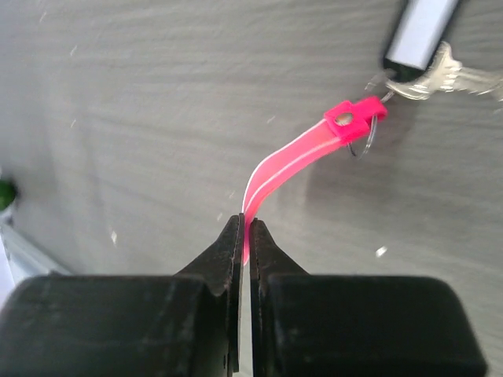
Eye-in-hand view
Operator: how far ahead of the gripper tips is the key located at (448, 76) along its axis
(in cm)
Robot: ~3.4 cm
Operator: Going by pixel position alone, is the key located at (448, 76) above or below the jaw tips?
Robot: Above
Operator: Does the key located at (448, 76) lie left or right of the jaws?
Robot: Right
